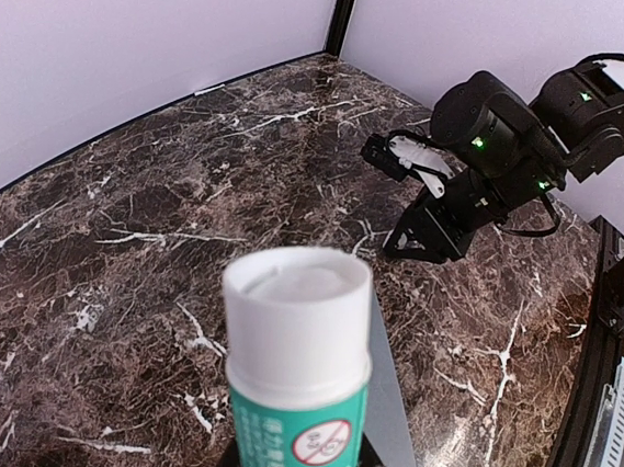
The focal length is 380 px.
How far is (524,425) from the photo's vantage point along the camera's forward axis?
32.9cm

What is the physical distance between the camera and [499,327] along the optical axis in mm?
407

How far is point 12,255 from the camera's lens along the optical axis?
0.327m

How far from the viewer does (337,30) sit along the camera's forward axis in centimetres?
81.3

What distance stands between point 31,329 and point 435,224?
40.3 cm

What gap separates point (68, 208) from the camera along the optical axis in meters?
0.385

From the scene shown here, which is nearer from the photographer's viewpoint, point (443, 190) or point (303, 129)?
point (443, 190)

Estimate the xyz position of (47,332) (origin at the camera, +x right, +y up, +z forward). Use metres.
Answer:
(-0.252, -0.094, 0.290)

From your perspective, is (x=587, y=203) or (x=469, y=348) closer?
(x=469, y=348)

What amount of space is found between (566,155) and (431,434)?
0.273 m

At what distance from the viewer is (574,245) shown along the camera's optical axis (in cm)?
55.0

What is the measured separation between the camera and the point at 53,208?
380mm

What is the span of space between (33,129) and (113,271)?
255 mm

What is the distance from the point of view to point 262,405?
0.159 feet

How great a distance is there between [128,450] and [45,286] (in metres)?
0.190

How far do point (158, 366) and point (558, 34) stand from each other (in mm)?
803

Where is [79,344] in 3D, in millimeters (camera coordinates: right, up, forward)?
(-215, -103, 293)

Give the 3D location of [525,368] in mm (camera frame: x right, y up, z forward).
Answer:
(254, -156, 377)

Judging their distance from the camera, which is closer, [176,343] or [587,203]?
[176,343]

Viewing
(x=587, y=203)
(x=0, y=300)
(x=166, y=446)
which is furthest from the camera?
(x=587, y=203)

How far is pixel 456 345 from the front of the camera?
0.380 m

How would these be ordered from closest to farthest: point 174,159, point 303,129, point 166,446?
point 166,446, point 174,159, point 303,129

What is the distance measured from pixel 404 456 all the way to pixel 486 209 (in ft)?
0.767
